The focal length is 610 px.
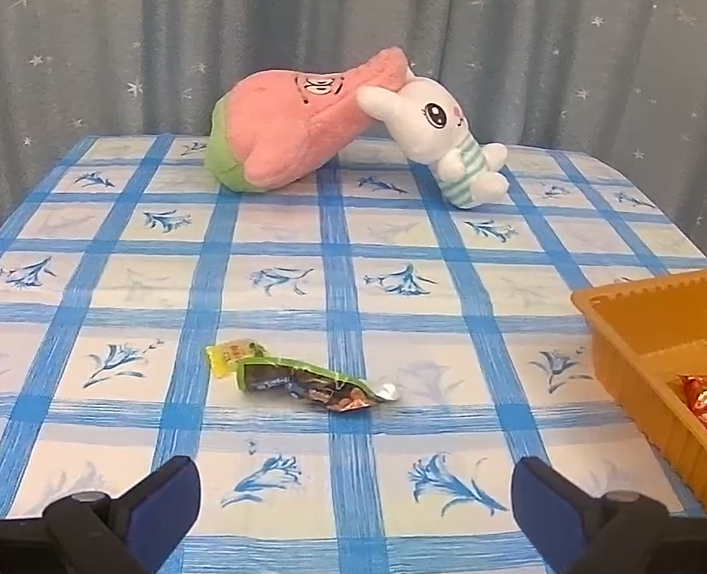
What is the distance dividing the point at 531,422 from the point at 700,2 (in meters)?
0.82

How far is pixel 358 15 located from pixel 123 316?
526mm

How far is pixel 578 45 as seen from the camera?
2.894 ft

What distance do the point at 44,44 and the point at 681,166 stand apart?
107.7 centimetres

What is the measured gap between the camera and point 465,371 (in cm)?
46.6

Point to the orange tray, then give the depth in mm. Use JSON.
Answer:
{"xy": [643, 313], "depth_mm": 477}

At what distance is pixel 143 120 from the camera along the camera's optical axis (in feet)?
2.82

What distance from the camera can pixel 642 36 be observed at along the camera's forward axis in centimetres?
86.8

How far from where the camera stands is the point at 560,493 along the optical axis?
0.11 meters

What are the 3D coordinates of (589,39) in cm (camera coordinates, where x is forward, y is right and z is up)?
(87.5, 37.9, 40.5)

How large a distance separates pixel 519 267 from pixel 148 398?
378 millimetres

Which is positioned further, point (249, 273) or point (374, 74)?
point (374, 74)

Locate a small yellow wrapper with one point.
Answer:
[232,351]

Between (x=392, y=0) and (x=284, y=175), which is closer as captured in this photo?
(x=284, y=175)

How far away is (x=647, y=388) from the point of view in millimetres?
387

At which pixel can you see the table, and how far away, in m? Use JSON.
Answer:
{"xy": [65, 309], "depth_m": 0.485}

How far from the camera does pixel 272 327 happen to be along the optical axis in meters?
0.49

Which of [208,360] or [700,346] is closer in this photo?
[208,360]

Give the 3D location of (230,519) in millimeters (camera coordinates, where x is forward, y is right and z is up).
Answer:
(338, -73, -138)

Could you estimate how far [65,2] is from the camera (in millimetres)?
748
